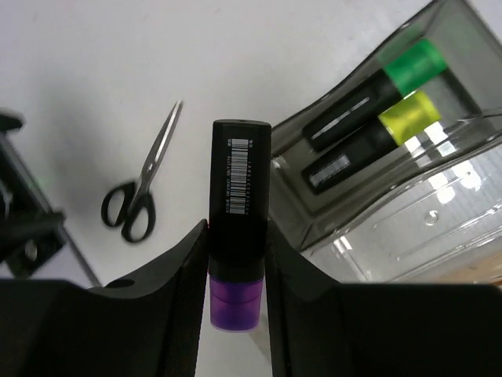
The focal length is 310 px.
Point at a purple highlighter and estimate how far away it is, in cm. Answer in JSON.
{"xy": [239, 188], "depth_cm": 12.6}
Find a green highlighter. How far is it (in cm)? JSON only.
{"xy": [392, 78], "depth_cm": 21.4}
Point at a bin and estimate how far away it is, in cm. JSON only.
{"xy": [345, 204], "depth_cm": 25.4}
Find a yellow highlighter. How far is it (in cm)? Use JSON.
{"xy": [384, 126], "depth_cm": 22.1}
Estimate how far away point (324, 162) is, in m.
0.242
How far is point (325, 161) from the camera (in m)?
0.242
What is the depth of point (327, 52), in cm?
24.2
